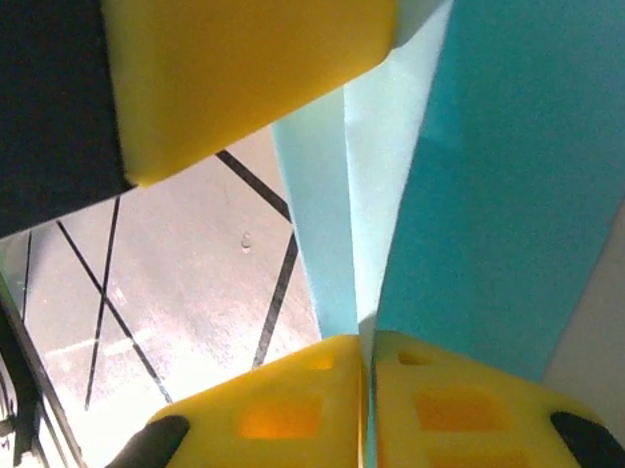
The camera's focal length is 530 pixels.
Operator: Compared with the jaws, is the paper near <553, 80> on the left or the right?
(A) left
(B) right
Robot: (B) right
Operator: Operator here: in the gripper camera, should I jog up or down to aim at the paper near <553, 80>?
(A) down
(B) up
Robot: (B) up
